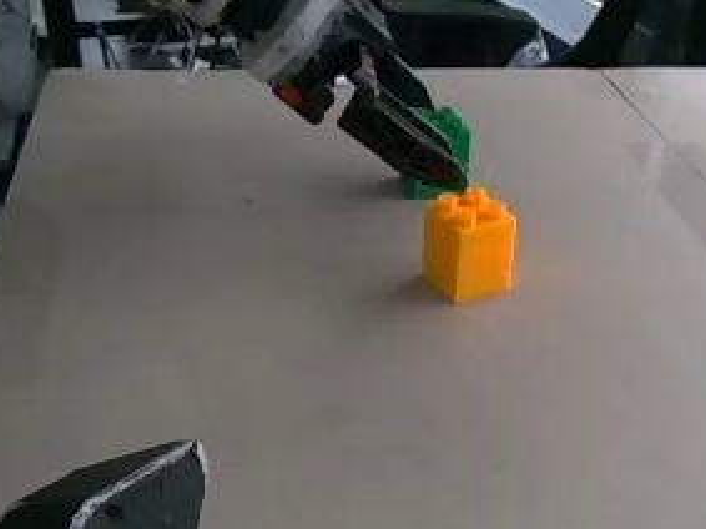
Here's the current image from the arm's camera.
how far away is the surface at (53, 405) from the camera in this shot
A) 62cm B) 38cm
B)
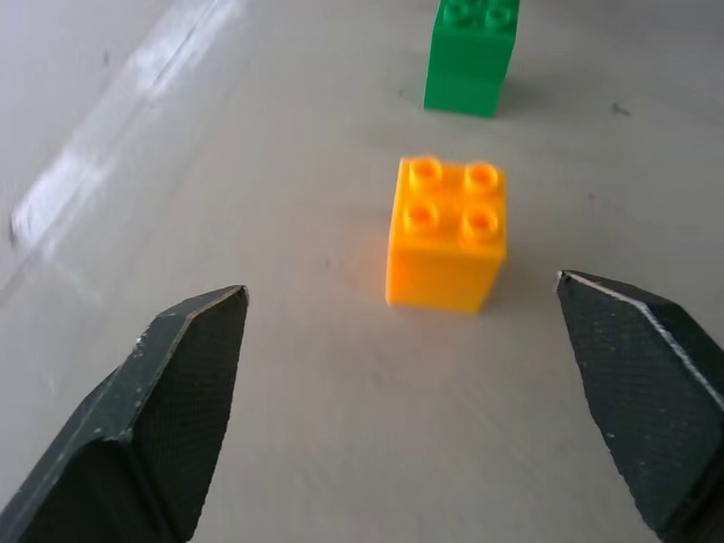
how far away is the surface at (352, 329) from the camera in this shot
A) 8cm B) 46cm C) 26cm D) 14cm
D)
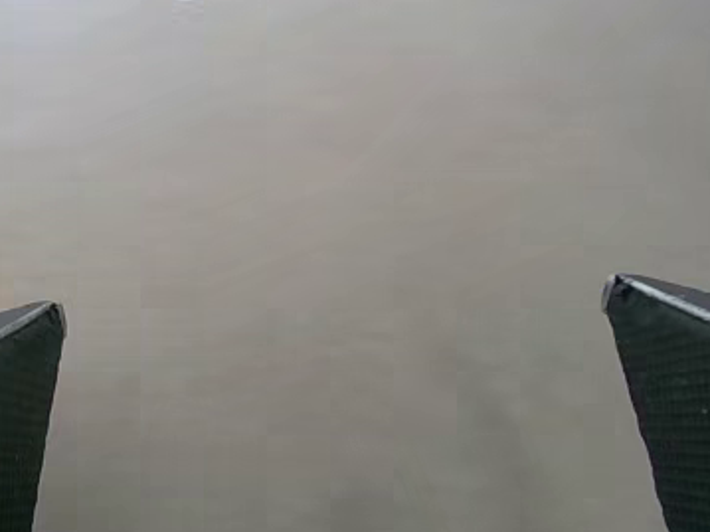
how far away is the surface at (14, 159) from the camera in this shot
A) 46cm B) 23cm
B)
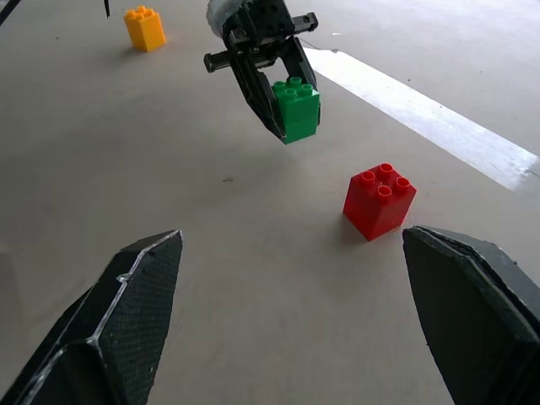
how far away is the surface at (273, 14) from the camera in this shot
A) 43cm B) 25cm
B)
